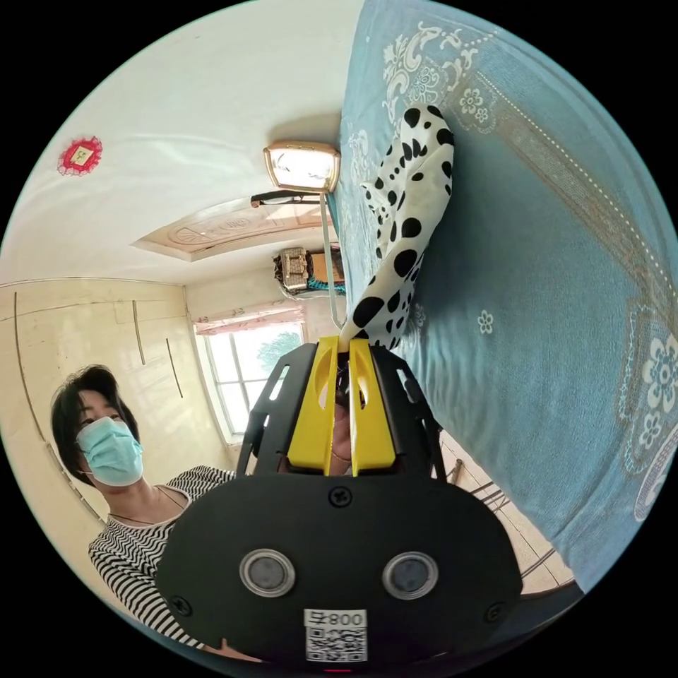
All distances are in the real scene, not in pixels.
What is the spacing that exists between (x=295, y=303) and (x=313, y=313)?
0.452 metres

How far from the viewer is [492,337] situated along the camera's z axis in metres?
0.205

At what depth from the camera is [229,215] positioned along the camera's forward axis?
169.8cm

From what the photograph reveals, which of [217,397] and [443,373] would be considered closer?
[443,373]

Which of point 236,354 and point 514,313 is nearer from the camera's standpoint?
point 514,313

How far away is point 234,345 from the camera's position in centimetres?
460.8

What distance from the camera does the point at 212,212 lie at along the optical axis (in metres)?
1.518

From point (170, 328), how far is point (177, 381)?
1197 mm

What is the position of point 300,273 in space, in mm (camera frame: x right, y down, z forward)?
(-669, -1162, 3093)

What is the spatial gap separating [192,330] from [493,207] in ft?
18.106

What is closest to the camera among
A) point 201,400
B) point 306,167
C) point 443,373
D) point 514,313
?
point 514,313

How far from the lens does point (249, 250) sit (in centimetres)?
275.0

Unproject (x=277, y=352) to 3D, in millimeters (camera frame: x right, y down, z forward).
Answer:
(-1519, 179, 4598)

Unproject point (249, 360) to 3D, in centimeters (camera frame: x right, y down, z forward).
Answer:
(-234.3, 40.7, 473.9)

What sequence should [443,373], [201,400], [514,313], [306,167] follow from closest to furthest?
1. [514,313]
2. [443,373]
3. [306,167]
4. [201,400]

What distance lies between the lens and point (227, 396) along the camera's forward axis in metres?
4.992

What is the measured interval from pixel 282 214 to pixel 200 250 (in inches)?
64.49

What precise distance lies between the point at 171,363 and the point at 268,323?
243.5cm

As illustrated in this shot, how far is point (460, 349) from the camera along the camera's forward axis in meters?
0.274

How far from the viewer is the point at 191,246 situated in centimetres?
222.5

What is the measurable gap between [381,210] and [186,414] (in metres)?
5.247

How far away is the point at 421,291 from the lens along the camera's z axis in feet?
1.203
